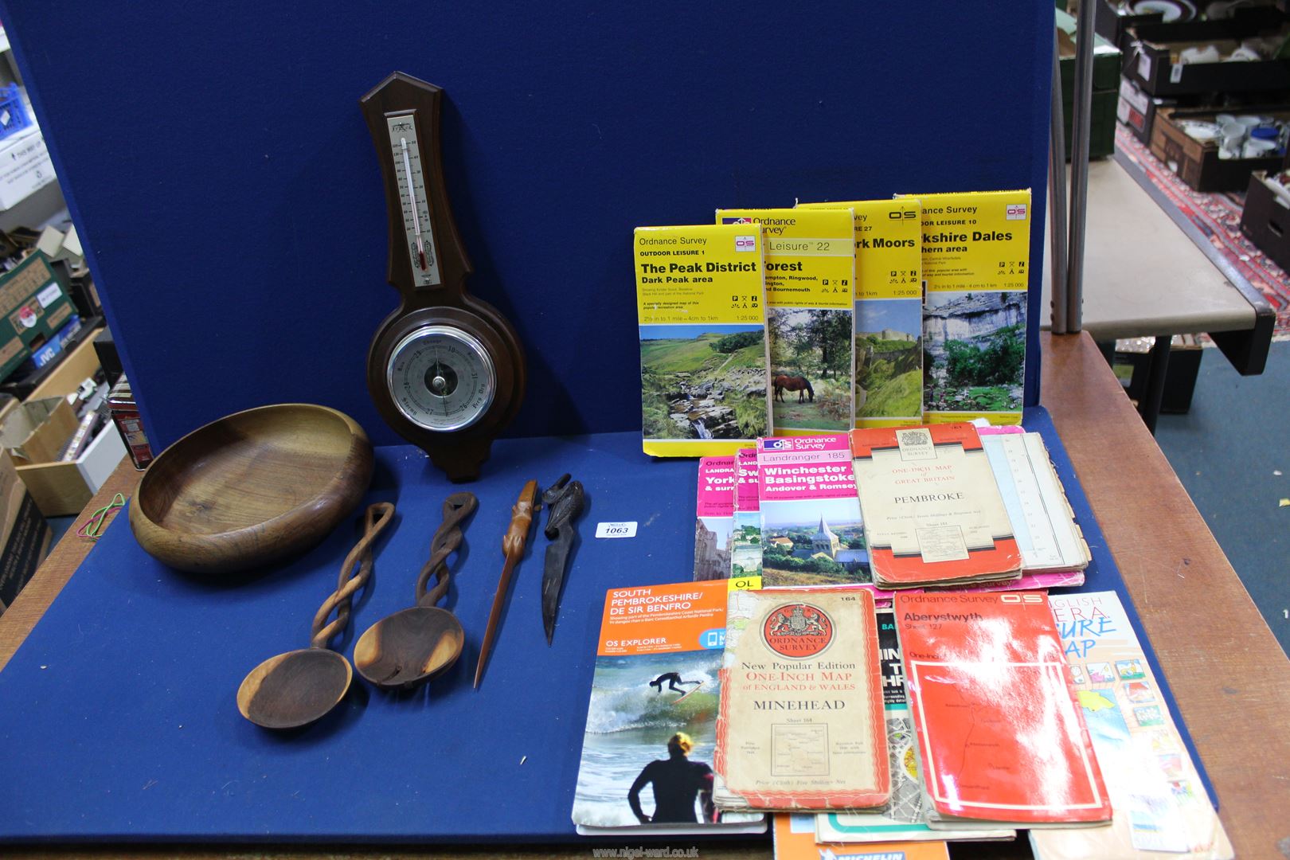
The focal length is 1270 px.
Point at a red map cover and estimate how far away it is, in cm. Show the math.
Position in the image: (996, 708)
Edge pixels: (940, 595), (1053, 822)
Span in the image = sqrt((1053 - 940)**2 + (822 - 595)**2) = 254 px
Physical span ~ 19.1 cm
Distance = focal length * physical span / span in the image = 1270 * 19.1 / 254 = 95.5 cm
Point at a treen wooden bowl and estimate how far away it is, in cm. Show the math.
Position in the image: (252, 489)
Edge pixels: (135, 533), (370, 443)
Span in the image = sqrt((370 - 135)**2 + (533 - 443)**2) = 252 px
Physical span ~ 25.0 cm
Distance = focal length * physical span / span in the image = 1270 * 25.0 / 252 = 126.0 cm
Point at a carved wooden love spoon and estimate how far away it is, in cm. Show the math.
Position in the image: (312, 664)
Edge pixels: (271, 726), (392, 507)
Span in the image = sqrt((392 - 271)**2 + (726 - 507)**2) = 250 px
Physical span ~ 21.3 cm
Distance = focal length * physical span / span in the image = 1270 * 21.3 / 250 = 108.2 cm
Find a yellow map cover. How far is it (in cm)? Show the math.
Position in the image: (702, 338)
Edge pixels: (697, 227), (705, 454)
Span in the image = sqrt((705 - 697)**2 + (454 - 227)**2) = 227 px
Physical span ~ 22.2 cm
Distance = focal length * physical span / span in the image = 1270 * 22.2 / 227 = 124.2 cm
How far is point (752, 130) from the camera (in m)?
1.189
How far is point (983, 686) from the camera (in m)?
0.976
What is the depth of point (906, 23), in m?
1.135
